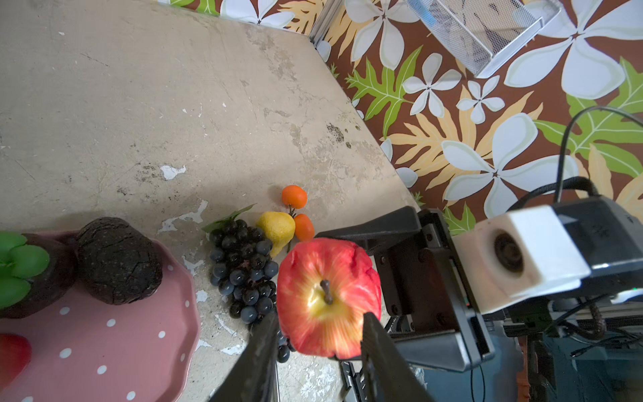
### How far is the spot at <194, 71> from where the picture was taken, in cm?
40.6 centimetres

### camera to the spot at <494, 379> distance pls
Measure in cm.
50.6 centimetres

### How far does the camera sit from the spot at <195, 306>, in cm?
24.2 centimetres

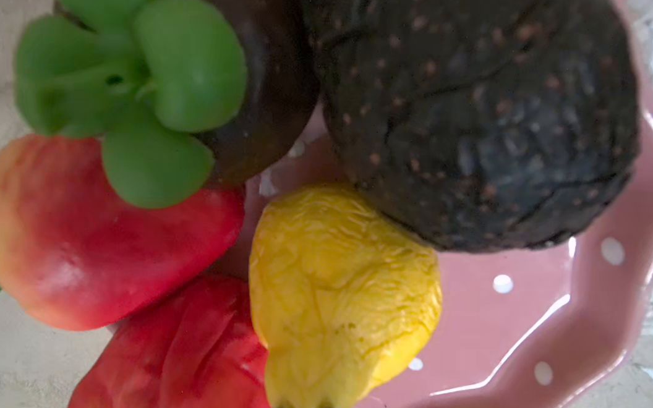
### How far is the spot at <509, 384> from where the picture was taken, in cm?
15.5 centimetres

### camera to the spot at <9, 250> distance pls
Measure in cm.
10.4 centimetres

### How far does the camera sit from the spot at <12, 159>, in cm?
10.7 centimetres

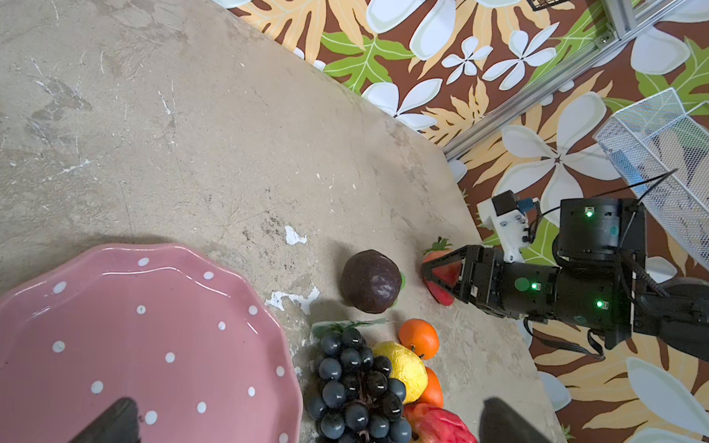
### How far is the spot at <505, 335> from where the picture was taken, in cm?
64.8 centimetres

### camera to the spot at <85, 372> distance pls
Measure in cm.
17.0 centimetres

### How far does the camera sit from the spot at <315, 3>, in cm?
53.9 centimetres

